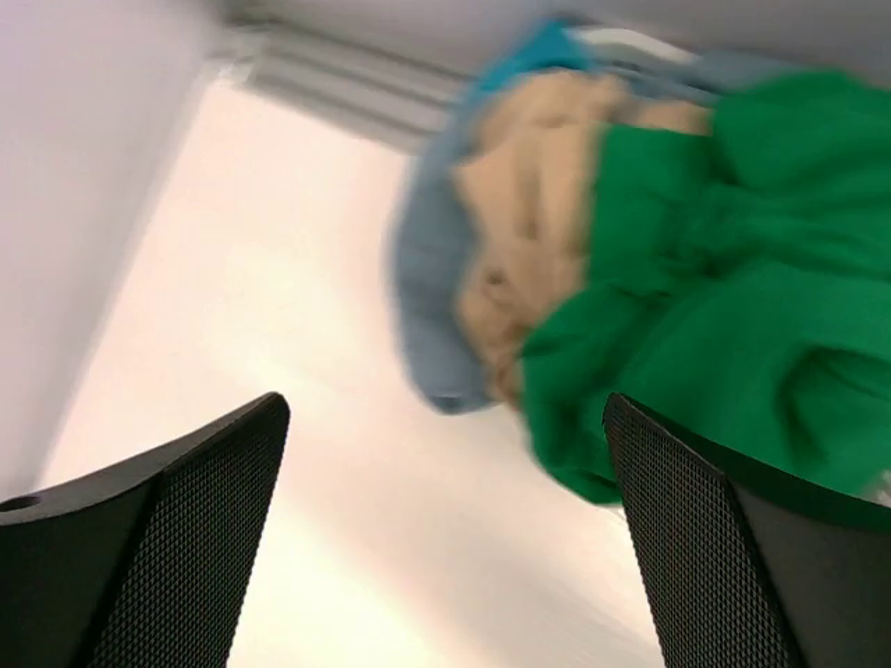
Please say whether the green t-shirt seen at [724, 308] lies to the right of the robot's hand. yes
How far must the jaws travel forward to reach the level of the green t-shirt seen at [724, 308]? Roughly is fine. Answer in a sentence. Looking down the gripper's axis, the fingertips are behind the green t-shirt seen at [724, 308] by 7 cm.
